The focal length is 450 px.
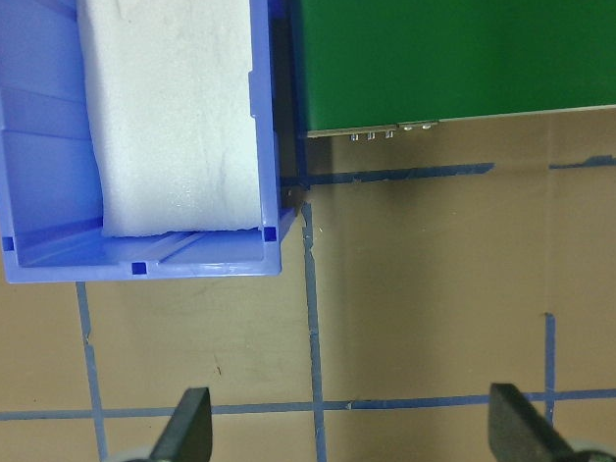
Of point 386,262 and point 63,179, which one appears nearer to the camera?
point 63,179

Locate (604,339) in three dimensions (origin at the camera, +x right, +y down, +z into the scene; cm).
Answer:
(30.3, 11.1, 46.0)

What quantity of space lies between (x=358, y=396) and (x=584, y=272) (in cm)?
26.1

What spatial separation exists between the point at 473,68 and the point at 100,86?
32.1cm

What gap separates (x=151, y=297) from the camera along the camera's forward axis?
0.473 metres

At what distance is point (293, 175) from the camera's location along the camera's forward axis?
17.64 inches

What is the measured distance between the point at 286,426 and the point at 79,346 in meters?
0.237

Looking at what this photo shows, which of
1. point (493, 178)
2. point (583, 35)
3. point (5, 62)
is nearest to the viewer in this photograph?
point (5, 62)

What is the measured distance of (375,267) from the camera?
45.9 centimetres

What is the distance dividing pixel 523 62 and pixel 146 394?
480 millimetres

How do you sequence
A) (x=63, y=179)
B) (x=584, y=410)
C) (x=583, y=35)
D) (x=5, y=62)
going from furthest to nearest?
1. (x=584, y=410)
2. (x=63, y=179)
3. (x=583, y=35)
4. (x=5, y=62)

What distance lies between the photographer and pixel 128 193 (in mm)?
423

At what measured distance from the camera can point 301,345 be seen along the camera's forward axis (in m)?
0.474

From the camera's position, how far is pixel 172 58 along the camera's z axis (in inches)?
15.98

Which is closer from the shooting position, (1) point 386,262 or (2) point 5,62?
(2) point 5,62

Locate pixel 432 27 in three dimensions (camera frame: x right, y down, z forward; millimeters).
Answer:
(97, -158, 354)

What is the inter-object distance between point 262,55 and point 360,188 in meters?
0.184

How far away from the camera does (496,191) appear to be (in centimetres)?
44.3

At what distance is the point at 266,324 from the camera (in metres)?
0.472

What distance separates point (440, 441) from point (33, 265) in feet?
1.392

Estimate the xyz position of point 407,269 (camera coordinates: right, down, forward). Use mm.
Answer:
(100, 39, 458)

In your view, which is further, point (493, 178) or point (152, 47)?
point (493, 178)

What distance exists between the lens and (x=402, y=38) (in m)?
0.356
